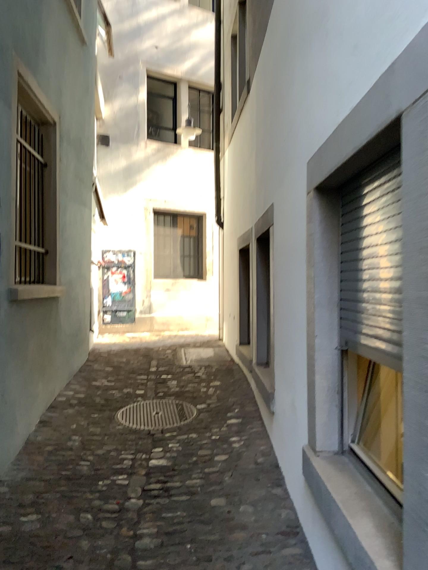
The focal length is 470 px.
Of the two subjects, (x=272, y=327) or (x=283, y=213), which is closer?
(x=283, y=213)

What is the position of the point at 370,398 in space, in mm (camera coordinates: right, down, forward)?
(698, 519, 2133)

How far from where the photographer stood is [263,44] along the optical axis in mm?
3928

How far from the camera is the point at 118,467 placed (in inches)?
118

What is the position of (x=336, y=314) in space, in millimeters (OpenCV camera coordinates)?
(529, 133, 2061)

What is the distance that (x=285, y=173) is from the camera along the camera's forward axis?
2684 millimetres

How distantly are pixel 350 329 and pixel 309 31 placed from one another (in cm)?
134

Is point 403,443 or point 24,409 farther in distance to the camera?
point 24,409

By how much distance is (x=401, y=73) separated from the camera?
3.66 feet

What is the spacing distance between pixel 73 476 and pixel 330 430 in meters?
1.66

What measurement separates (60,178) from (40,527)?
3.24 meters

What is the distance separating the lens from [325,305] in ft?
6.82

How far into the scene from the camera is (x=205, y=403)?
4.32m

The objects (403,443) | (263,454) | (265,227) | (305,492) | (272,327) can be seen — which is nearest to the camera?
(403,443)

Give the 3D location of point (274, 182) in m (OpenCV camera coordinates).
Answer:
(0.41, -0.71, 3.32)

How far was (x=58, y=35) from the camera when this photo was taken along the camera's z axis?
14.8 feet

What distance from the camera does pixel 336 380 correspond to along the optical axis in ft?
6.71

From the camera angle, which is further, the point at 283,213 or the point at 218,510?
the point at 283,213

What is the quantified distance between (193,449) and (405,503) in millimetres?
2341

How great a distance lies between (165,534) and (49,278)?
2.62m

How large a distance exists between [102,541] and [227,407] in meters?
2.00

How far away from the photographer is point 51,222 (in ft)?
14.2

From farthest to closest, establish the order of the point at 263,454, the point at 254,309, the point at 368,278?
the point at 254,309
the point at 263,454
the point at 368,278
